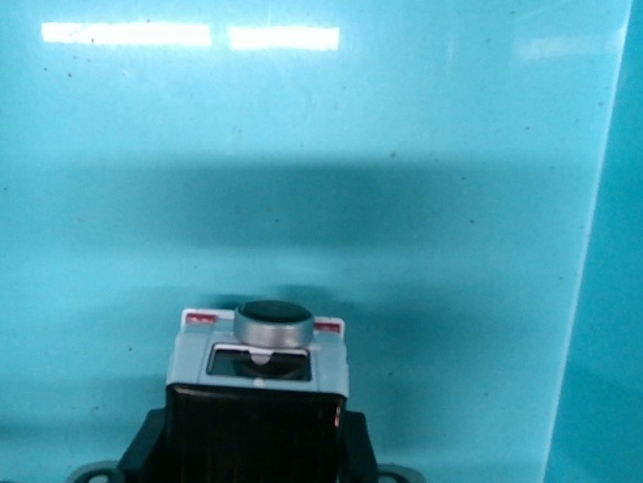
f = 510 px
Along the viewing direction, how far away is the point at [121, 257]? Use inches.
About 6.6 in.
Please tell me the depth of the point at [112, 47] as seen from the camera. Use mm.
About 152 mm.
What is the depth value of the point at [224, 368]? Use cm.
About 13.1 cm.
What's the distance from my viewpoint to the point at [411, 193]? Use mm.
About 173 mm.
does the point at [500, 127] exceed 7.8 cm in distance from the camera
Yes.
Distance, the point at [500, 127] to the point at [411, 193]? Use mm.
About 36 mm.
